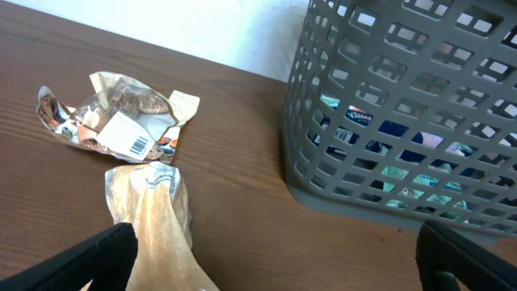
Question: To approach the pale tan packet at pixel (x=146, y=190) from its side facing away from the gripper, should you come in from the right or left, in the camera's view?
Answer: Left.

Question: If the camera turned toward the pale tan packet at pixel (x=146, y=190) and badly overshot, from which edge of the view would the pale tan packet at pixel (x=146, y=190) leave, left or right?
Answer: Right.

